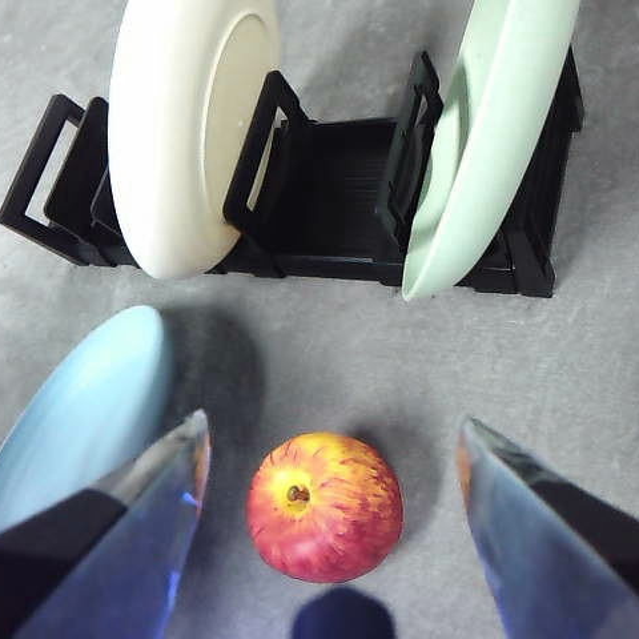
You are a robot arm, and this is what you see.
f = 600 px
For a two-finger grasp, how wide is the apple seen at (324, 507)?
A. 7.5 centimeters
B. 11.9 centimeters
A. 7.5 centimeters
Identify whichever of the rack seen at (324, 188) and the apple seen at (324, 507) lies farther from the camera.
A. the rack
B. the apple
A. the rack
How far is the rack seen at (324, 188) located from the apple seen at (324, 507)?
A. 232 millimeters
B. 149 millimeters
A. 232 millimeters
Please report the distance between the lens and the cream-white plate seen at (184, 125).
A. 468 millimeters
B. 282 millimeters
B. 282 millimeters
